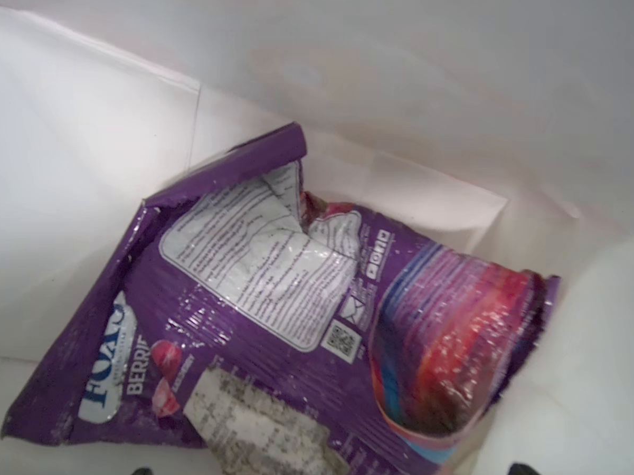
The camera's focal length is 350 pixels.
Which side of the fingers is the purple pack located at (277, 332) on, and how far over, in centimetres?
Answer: Left 2.0 cm.
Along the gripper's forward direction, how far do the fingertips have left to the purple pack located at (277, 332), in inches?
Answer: About 1.8 in.
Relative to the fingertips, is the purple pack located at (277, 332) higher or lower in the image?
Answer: Higher.
